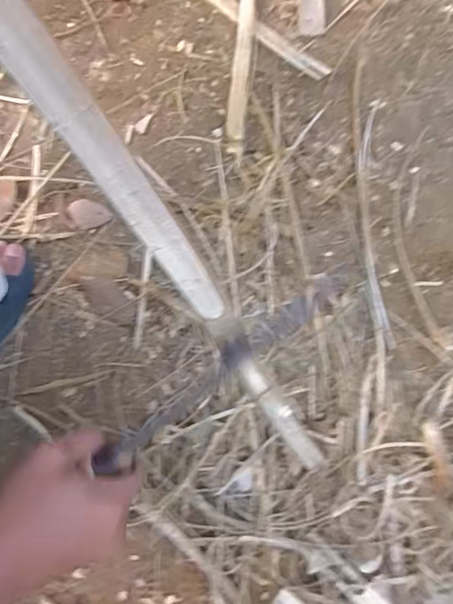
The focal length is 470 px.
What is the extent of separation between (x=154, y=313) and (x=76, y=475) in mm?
332

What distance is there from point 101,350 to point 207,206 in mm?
250

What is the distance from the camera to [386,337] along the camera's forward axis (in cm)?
64.6

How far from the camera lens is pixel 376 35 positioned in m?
0.761

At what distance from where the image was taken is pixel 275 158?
70.0 centimetres

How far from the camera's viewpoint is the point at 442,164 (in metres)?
0.726

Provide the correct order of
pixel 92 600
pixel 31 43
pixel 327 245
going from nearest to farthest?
pixel 31 43, pixel 92 600, pixel 327 245

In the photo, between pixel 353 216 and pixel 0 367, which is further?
pixel 353 216

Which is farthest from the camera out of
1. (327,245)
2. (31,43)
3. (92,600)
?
(327,245)

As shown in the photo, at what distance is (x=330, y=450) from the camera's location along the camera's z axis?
0.614 metres

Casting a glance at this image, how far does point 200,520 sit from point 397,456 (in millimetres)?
250

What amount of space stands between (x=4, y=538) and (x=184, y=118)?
609 mm

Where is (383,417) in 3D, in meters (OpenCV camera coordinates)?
(0.191, 0.138, 0.620)

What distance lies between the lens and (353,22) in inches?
30.28

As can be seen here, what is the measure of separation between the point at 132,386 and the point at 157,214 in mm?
414

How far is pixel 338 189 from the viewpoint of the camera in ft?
2.320

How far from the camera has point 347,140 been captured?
2.377ft

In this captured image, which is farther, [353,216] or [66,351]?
[353,216]

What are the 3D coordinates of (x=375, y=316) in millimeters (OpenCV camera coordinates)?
(192, 14, 636)

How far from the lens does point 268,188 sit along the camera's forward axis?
0.694 meters

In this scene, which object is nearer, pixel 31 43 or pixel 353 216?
pixel 31 43

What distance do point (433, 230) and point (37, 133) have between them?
619 mm

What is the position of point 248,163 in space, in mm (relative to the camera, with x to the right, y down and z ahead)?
(32, -214, 695)
